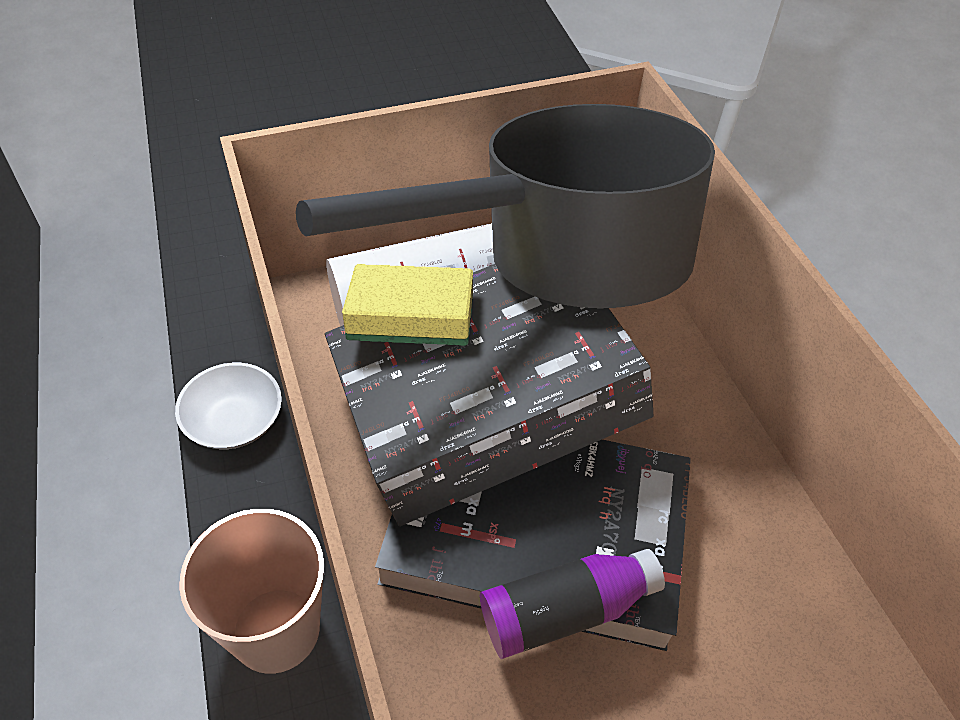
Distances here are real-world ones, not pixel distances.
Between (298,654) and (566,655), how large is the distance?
0.192 metres

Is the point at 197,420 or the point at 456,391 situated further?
the point at 197,420

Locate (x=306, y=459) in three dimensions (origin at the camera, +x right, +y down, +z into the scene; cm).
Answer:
(-10.7, 6.1, 52.5)

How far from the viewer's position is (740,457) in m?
0.736

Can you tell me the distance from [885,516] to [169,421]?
4.134 feet

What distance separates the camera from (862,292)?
181.4cm

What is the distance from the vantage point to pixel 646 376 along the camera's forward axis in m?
0.626

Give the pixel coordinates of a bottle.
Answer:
(567, 599)

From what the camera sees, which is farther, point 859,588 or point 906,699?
point 859,588

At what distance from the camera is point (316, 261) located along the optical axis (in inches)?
33.39

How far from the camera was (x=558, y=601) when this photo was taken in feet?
1.869

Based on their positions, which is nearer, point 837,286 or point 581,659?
point 581,659

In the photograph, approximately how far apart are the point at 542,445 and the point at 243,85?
0.659m

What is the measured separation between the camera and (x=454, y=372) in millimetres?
653

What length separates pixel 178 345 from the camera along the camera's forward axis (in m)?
0.791

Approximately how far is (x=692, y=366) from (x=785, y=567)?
20.4cm

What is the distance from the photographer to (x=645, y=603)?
61.8 centimetres

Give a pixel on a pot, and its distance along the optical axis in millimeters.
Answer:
(564, 223), 603 millimeters

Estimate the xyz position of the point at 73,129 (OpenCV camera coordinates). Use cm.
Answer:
(-97.4, -55.2, 204.6)
